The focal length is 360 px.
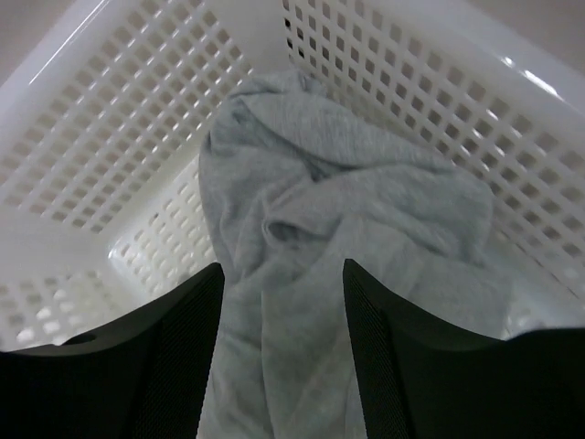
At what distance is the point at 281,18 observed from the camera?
0.215m

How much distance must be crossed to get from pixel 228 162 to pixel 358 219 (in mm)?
97

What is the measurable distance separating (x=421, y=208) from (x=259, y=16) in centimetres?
15.0

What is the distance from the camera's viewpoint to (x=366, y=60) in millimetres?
182

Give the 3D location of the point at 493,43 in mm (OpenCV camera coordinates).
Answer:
(70, -63, 125)

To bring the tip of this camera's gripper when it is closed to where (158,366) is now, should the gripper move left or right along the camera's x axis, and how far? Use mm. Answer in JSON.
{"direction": "left", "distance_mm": 26}

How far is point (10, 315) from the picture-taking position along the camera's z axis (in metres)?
0.188

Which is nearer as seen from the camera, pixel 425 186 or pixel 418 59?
pixel 418 59

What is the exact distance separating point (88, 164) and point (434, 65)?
20.2 cm

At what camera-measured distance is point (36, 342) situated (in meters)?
0.186

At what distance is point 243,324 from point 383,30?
163 mm

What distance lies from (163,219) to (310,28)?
6.47 inches

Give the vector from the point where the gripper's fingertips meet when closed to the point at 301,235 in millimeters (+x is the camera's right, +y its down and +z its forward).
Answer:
(9, -13, 42)

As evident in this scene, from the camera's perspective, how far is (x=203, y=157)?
242 mm

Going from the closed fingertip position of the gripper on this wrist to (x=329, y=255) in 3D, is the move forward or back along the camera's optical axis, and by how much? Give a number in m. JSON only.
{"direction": "forward", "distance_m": 0.034}

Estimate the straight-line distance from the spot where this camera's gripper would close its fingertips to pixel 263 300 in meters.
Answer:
0.053

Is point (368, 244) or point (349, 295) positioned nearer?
point (349, 295)

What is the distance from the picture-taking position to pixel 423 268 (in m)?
0.178

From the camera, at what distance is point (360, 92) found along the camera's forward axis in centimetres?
20.7

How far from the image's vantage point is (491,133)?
5.79 inches

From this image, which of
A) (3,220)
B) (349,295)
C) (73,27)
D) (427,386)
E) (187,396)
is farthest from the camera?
(3,220)

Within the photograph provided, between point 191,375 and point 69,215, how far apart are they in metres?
0.181

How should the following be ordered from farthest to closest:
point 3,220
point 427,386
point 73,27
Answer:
point 3,220 > point 73,27 > point 427,386

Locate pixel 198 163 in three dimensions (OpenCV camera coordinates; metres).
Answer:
(-0.065, -0.041, 0.246)

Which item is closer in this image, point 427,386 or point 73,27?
point 427,386

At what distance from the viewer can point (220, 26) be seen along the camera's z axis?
217 millimetres

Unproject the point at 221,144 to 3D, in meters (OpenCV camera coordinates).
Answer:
(-0.048, -0.051, 0.237)
